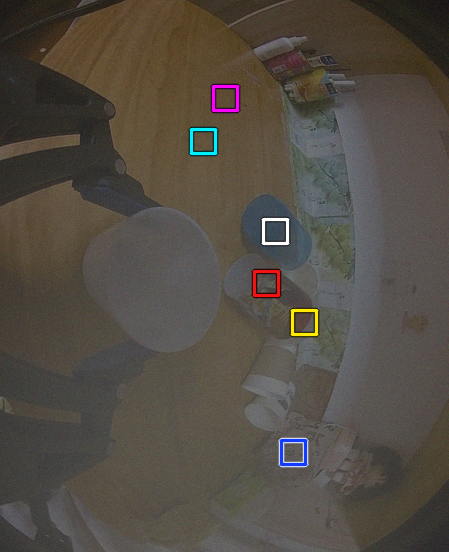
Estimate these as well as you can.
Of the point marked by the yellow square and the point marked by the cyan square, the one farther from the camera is the point marked by the yellow square.
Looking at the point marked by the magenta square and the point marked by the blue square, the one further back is the point marked by the blue square.
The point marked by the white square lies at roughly 238 mm from the camera.
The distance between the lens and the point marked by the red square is 211 mm.
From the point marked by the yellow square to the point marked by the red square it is 84 mm.
